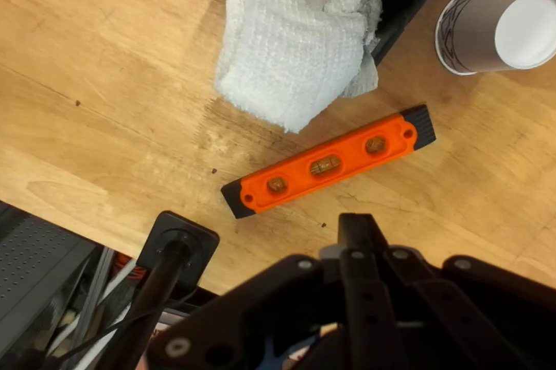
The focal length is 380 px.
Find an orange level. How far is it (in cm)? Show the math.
Pixel: (386, 139)
Opposite edges: (227, 202), (431, 122)
Apparent size = √((431 - 227)² + (202 - 122)²) = 219 px
Real size ≈ 22.8 cm
Distance = focal length · real size / apparent size = 380 · 22.8 / 219 = 39.6 cm
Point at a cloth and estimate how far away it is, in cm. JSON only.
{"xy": [295, 58], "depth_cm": 19.2}
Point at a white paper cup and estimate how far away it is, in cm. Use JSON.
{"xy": [499, 35], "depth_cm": 27.1}
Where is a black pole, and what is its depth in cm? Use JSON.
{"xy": [157, 280], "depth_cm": 36.7}
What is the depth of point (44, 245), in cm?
113.6
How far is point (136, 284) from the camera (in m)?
1.511
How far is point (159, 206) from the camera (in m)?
0.430
